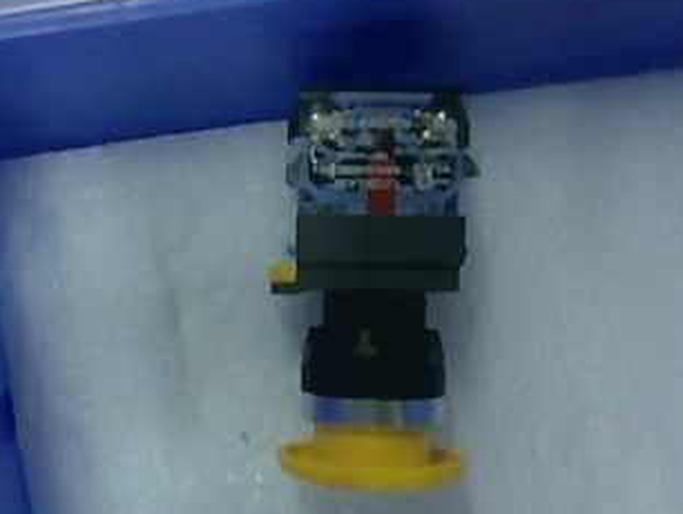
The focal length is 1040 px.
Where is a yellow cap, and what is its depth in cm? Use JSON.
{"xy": [358, 457], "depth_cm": 22.8}
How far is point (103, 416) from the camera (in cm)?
25.2
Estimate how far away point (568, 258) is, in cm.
24.5
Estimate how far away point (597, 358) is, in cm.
24.7
